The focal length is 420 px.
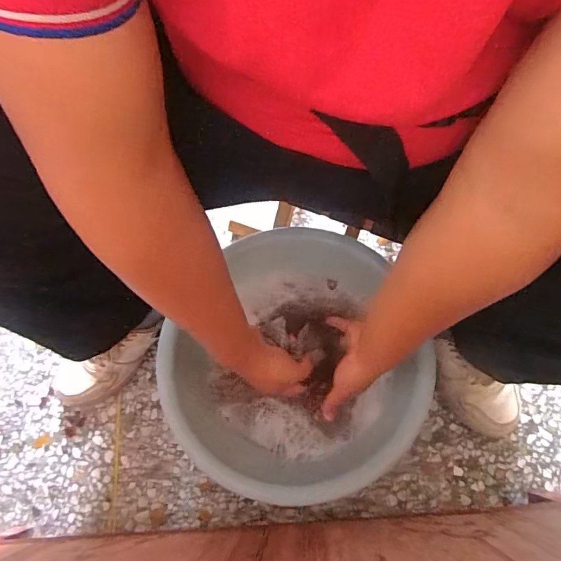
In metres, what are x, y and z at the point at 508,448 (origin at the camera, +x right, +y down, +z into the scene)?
(0.342, 0.253, 0.607)

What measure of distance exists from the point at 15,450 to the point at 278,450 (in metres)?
0.409

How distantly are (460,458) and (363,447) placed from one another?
186mm

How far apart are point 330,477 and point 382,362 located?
16.8 centimetres

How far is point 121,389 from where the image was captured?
0.675 metres

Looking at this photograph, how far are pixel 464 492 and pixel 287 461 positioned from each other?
26.6cm

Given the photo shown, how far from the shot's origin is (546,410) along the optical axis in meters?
0.620

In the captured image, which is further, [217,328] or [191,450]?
[191,450]

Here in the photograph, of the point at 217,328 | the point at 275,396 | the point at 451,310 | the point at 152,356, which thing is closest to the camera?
the point at 451,310

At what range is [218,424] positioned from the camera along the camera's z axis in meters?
0.612

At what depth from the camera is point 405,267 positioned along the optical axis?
14.85 inches

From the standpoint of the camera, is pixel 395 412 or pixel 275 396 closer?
pixel 395 412

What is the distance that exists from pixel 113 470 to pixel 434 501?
1.574 feet

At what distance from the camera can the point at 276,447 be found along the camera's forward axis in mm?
591

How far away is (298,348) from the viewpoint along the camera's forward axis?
53.0 centimetres

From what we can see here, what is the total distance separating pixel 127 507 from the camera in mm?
618

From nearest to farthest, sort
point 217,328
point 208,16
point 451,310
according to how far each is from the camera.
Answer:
point 208,16 → point 451,310 → point 217,328

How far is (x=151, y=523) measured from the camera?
61.0 centimetres

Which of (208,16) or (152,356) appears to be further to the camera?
(152,356)

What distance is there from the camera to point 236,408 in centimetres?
61.3

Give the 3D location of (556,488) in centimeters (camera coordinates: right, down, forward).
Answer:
(40.1, 30.2, 58.1)

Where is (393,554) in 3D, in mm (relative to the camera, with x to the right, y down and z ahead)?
(103, 252, 371)

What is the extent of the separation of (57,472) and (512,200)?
704 millimetres
